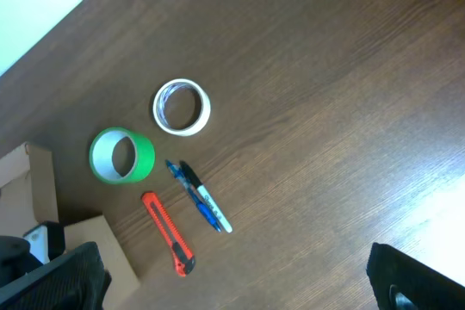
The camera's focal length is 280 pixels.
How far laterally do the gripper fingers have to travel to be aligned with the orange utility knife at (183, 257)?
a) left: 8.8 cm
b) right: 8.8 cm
a

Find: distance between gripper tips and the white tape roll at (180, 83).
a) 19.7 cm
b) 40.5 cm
b

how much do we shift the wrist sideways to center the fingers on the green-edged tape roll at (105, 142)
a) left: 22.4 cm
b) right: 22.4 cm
a

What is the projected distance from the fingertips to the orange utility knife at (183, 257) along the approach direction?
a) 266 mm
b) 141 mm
a

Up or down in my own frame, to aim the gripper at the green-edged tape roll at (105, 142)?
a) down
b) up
a

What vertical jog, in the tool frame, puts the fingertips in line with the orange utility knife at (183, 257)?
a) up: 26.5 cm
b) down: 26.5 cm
b

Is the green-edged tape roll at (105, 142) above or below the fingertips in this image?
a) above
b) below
a

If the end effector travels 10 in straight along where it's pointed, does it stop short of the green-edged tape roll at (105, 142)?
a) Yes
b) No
a

